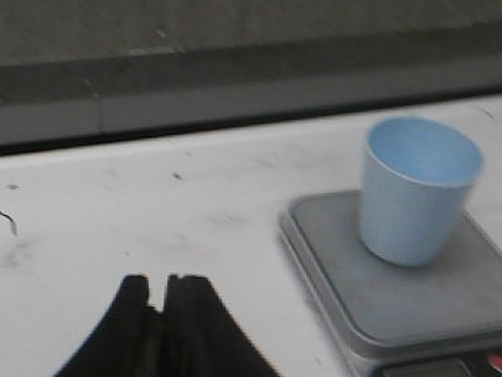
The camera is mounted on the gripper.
The estimate for the length of the cup at column 421, row 165 is 10 cm.
The cup at column 421, row 165 has a depth from the camera of 47 cm.
The camera sees the scale at a depth of 43 cm.
The true width of the cup at column 421, row 165 is 7 cm.
